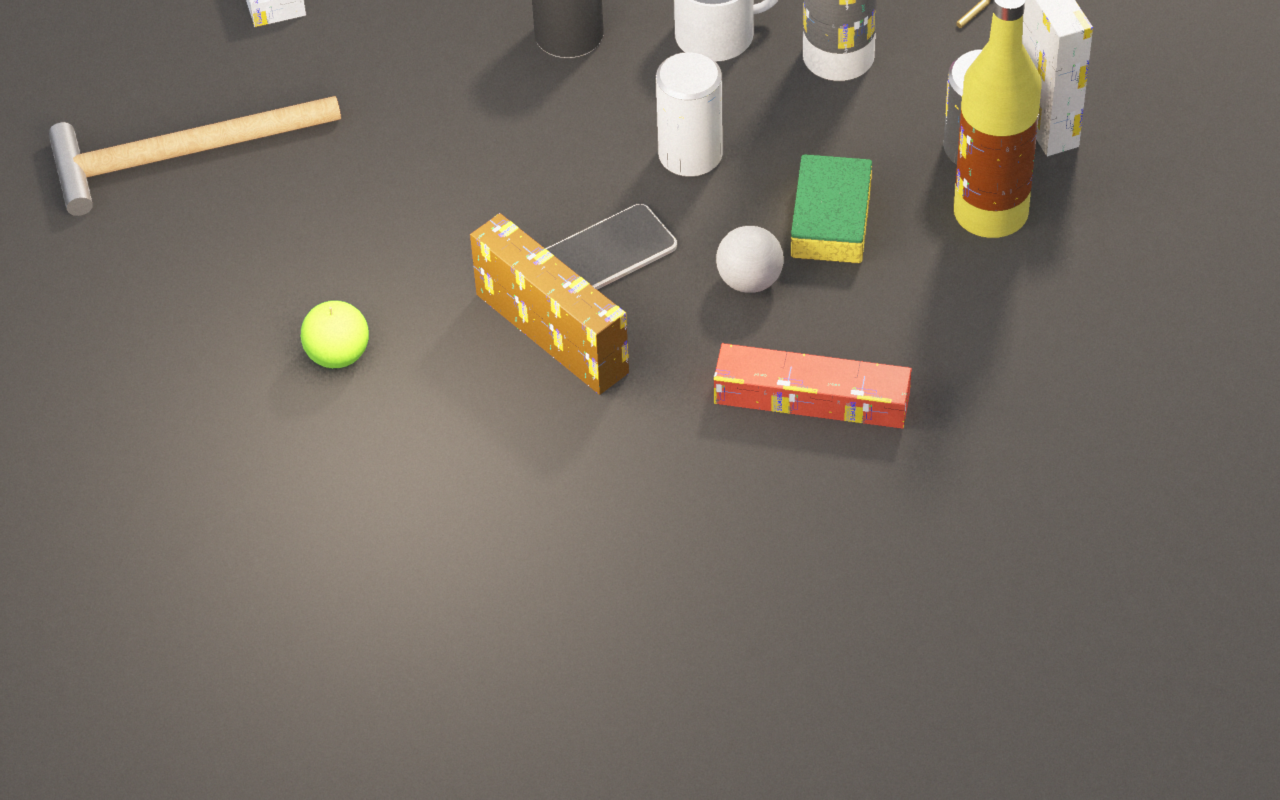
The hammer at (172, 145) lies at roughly 3.30m from the camera.
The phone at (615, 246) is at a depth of 3.22m.
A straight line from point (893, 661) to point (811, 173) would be 0.57m long.
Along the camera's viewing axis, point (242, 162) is 3.32m out.
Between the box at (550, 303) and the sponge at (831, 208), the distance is 0.32m.
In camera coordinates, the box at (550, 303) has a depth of 3.07m.
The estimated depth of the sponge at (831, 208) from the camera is 3.21m.
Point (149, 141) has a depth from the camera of 3.30m.
